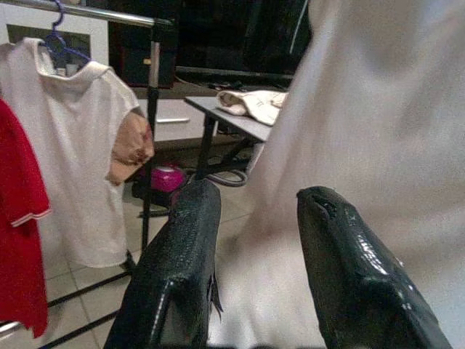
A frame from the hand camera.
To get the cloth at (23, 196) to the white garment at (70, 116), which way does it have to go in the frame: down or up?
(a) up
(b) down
a
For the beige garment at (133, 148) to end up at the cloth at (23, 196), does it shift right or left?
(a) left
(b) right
a
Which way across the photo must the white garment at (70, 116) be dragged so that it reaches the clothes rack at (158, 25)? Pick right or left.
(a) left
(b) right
b
